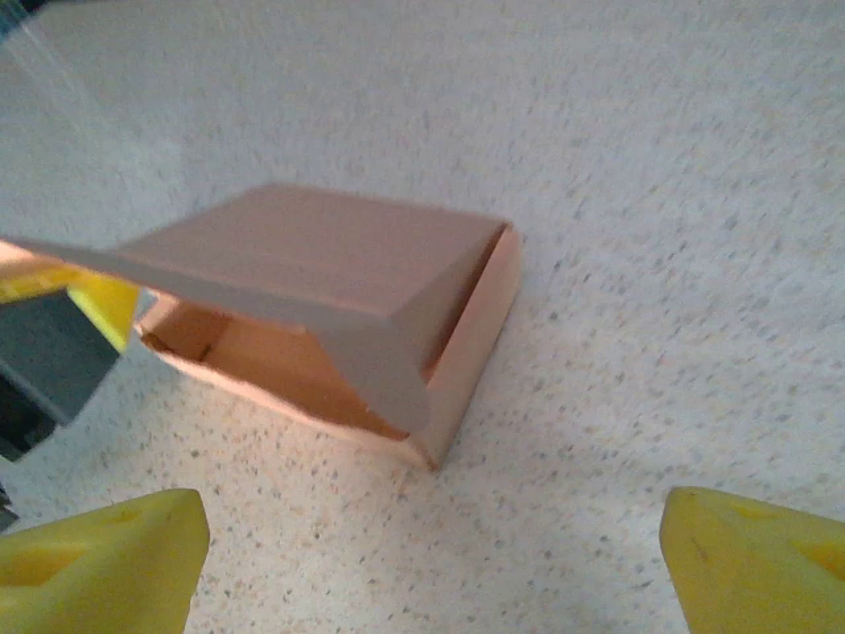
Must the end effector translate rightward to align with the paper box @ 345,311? no
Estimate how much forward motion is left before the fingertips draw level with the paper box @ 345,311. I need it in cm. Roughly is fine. 8 centimeters
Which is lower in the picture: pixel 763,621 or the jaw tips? pixel 763,621
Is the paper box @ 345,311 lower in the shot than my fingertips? no
